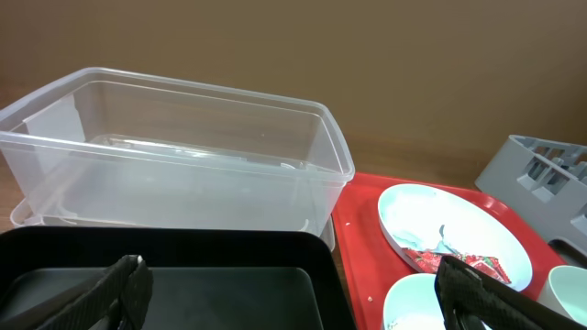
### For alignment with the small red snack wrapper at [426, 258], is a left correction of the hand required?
no

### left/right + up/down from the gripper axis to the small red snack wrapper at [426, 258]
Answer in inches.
right: 5.9 inches, then down: 6.6 inches

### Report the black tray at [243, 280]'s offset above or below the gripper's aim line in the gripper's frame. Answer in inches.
down: 5.6 inches

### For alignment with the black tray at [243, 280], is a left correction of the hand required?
yes

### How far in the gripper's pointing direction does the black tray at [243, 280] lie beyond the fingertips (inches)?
5.1 inches

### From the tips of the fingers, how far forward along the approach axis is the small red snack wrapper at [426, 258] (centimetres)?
18.3 centimetres

